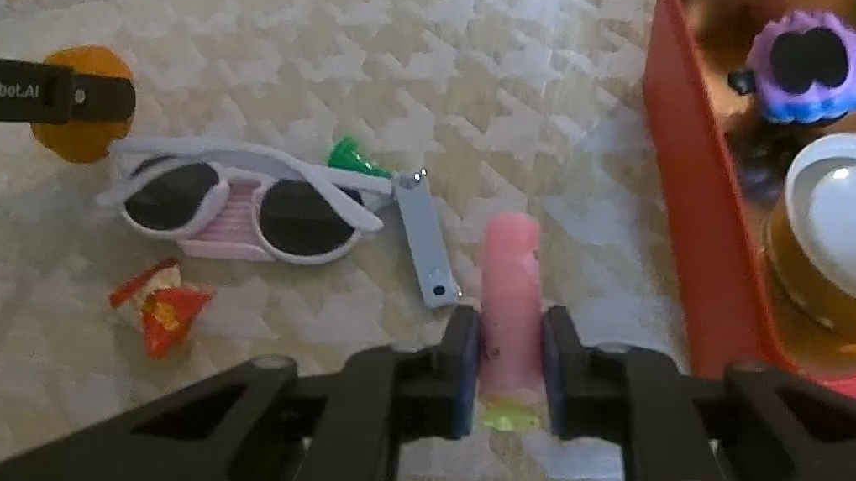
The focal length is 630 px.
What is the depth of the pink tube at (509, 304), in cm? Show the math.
Physical span ≈ 1.3 cm
Edge pixels: (480, 304), (540, 304)
Apparent span = 540 - 480 = 60 px
Depth = focal length × physical span / apparent span = 630 × 1.3 / 60 = 13.7 cm
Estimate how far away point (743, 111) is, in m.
0.265
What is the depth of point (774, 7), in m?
0.257
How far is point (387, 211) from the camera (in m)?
0.240
